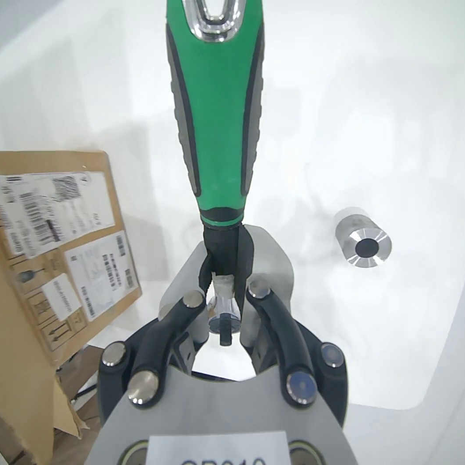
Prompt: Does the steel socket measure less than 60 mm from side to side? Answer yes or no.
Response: yes

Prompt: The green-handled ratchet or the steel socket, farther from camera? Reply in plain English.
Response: Comparing the steel socket and the green-handled ratchet, the more distant object is the steel socket.

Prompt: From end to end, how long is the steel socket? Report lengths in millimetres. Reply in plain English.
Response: Tip to tip, the steel socket measures about 56 mm.

